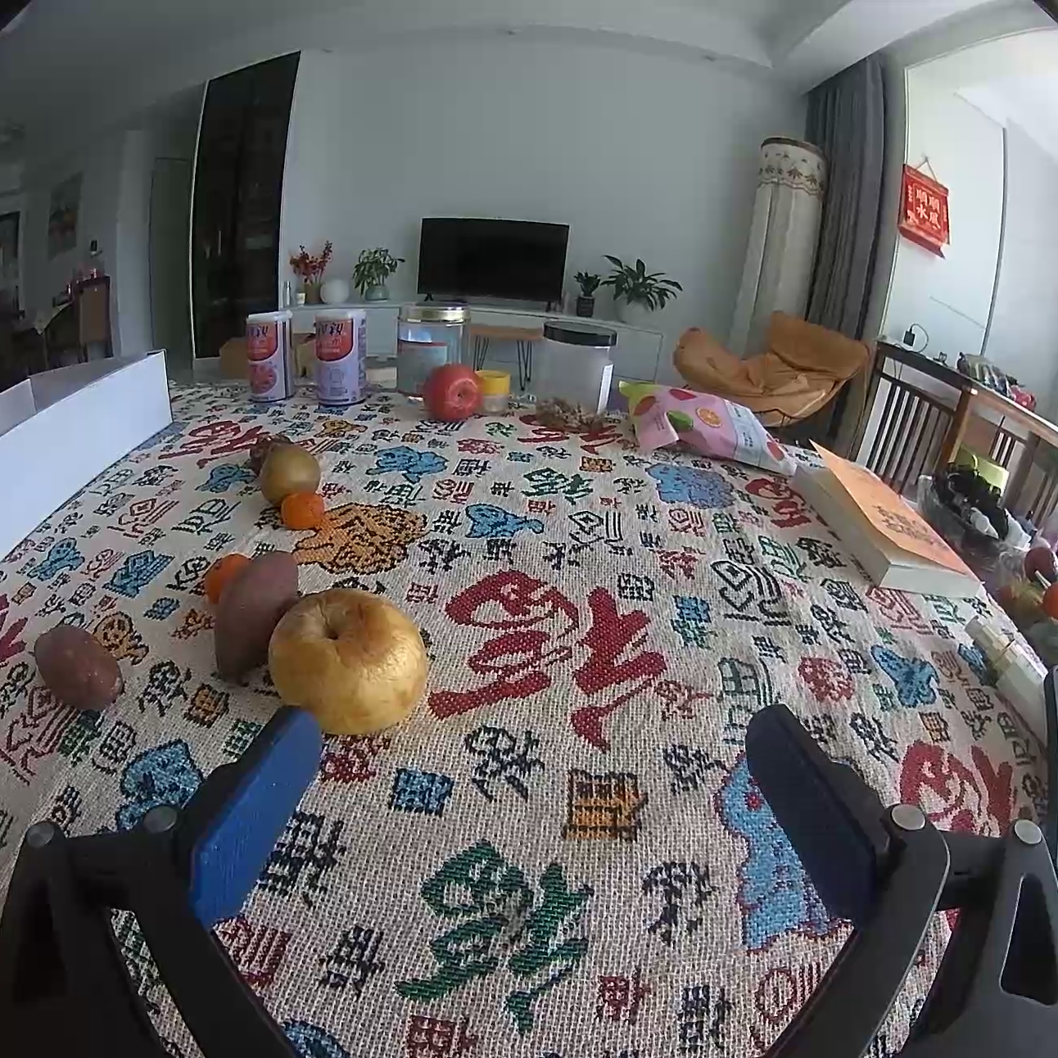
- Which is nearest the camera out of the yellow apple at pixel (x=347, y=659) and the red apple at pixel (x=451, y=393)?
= yellow apple
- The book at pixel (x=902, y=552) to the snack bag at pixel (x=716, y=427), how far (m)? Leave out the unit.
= 0.25
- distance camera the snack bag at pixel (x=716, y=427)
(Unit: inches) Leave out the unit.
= 20
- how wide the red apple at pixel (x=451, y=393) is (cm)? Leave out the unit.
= 6
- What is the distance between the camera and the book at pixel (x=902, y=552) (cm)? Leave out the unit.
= 34
